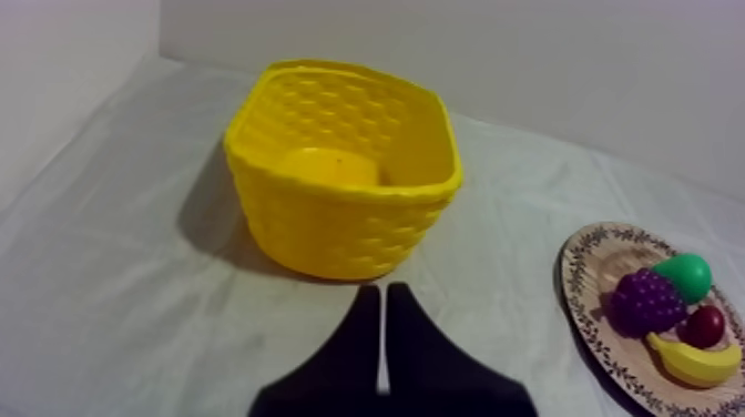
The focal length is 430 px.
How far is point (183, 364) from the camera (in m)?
0.274
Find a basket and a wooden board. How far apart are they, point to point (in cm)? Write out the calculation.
Basket: at (343, 152), depth ≈ 52.3 cm
Wooden board: at (611, 247), depth ≈ 49.3 cm
Difference across the image ≈ 36.6 cm
Depth difference = 52.3 - 49.3 = 3.0 cm
Distance = sqrt(difference across the image^2 + depth difference^2) = sqrt(36.6^2 + 3.0^2) = 36.7 cm
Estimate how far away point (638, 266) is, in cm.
48.2
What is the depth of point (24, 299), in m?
0.267
